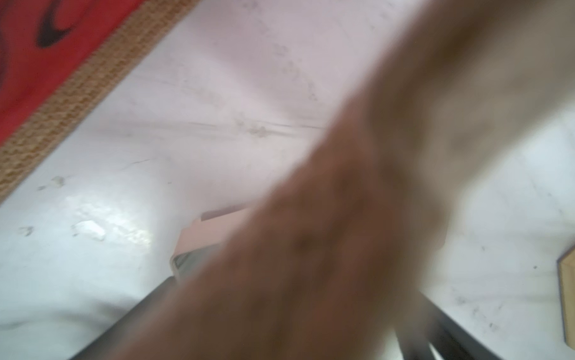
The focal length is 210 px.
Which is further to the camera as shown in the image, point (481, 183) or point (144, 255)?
point (481, 183)

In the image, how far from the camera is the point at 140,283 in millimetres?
112

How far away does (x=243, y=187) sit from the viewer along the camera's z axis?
119 millimetres

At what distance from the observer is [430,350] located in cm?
7.5

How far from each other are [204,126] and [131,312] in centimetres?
7.7

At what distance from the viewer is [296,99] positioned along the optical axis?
0.119 metres

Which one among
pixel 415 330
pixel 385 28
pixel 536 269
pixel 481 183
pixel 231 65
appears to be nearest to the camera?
pixel 415 330

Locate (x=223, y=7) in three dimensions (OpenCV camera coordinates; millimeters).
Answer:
(-31, -79, 100)

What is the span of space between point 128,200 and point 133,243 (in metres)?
0.021

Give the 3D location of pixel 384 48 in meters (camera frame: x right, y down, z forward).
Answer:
(0.061, -0.076, 0.130)

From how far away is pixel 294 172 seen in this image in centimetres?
12.6

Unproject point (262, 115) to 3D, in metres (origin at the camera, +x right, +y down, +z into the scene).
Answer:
(-0.014, -0.033, 0.115)

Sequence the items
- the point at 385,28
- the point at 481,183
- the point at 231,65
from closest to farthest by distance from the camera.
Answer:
the point at 231,65 < the point at 385,28 < the point at 481,183

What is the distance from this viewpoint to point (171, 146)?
0.105 m

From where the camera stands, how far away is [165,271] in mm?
114

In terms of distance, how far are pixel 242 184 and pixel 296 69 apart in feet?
0.219

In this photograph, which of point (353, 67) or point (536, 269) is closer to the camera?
point (353, 67)

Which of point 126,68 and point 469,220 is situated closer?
point 126,68

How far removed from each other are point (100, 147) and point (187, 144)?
37 millimetres

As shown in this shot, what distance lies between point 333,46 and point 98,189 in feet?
0.459

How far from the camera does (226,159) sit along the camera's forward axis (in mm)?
114

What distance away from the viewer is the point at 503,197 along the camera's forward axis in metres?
0.189
